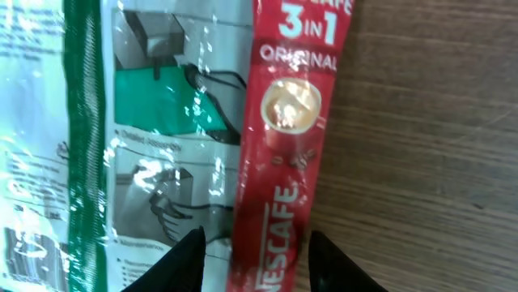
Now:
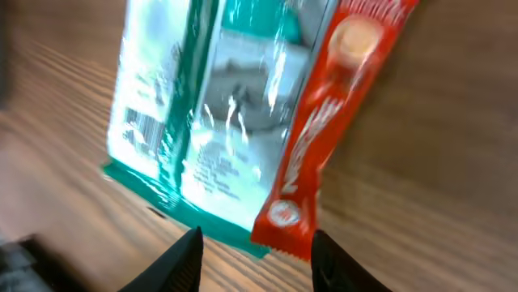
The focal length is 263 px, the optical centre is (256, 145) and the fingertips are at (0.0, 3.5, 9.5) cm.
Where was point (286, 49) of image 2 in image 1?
[210, 146]
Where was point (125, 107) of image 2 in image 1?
[3, 228]
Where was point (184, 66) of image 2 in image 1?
[76, 171]
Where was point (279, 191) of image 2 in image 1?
out of view
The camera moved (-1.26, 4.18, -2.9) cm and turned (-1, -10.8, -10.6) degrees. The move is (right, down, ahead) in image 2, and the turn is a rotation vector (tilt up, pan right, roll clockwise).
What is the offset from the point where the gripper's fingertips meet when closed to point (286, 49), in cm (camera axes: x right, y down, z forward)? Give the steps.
Match in image 1: (210, 146)
Lens distortion: small
Corrected for the turn = (210, 146) rotated by (1, 10.8, 10.6) degrees = (261, 138)
Parallax in y = 138 - 49 = 89 px
Pixels from centre = 138 - 145 = -7 px
Depth = (focal length × move down - pixels from centre × move ahead) / parallax = (263 × 4.18 - (-7) × (-2.9)) / 89 = (1099.34 - 20.3) / 89 = 1079.04 / 89 = 12.1 cm
Right of the camera = (x - centre x) × depth / focal length = (286 - 256) × 12.1 / 263 = 1.4 cm
Down from the camera = (y - centre y) × depth / focal length = (49 - 145) × 12.1 / 263 = -4.4 cm
From the fingertips = (right, down, depth) - fingertips = (1.4, -4.4, 12.1) - (0.0, 3.5, 9.5) = (1.4, -7.9, 2.6) cm
Would the fingertips close on that exact spot? no
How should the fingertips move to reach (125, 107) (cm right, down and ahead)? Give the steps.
Match in image 1: (3, 228)
Lens distortion: small
Corrected for the turn = (3, 228) rotated by (1, 10.8, 10.6) degrees = (77, 175)
Parallax in y = 175 - 107 = 68 px
Pixels from centre = 175 - 145 = 30 px
Depth = (focal length × move down - pixels from centre × move ahead) / parallax = (263 × 4.18 - 30 × (-2.9)) / 68 = (1099.34 - (-87)) / 68 = 1186.34 / 68 = 17.4 cm
Right of the camera = (x - centre x) × depth / focal length = (125 - 256) × 17.4 / 263 = -8.7 cm
Down from the camera = (y - centre y) × depth / focal length = (107 - 145) × 17.4 / 263 = -2.5 cm
From the fingertips = (right, down, depth) - fingertips = (-8.7, -2.5, 17.4) - (0.0, 3.5, 9.5) = (-8.7, -6.0, 7.9) cm
Would the fingertips close on that exact spot? no
